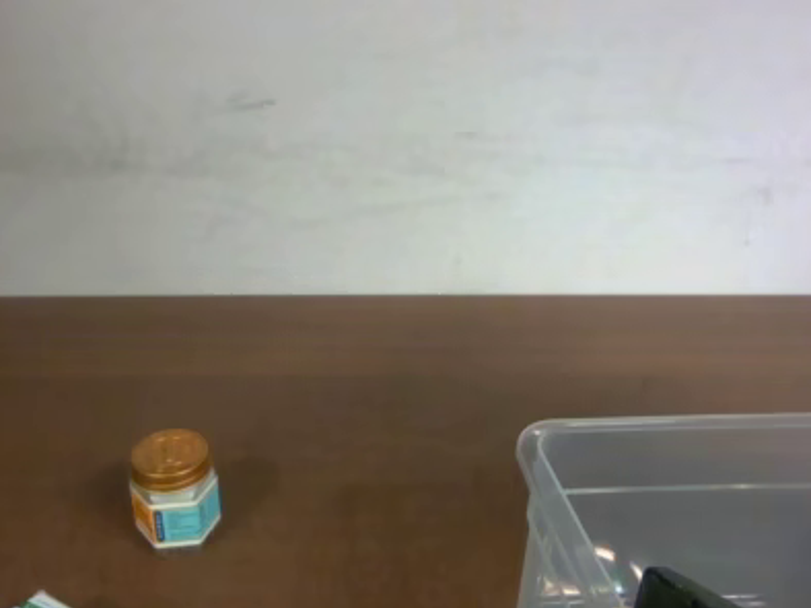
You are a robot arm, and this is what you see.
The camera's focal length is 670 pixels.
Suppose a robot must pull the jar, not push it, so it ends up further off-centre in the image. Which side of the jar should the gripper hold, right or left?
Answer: left
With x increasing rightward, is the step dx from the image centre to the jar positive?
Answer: no
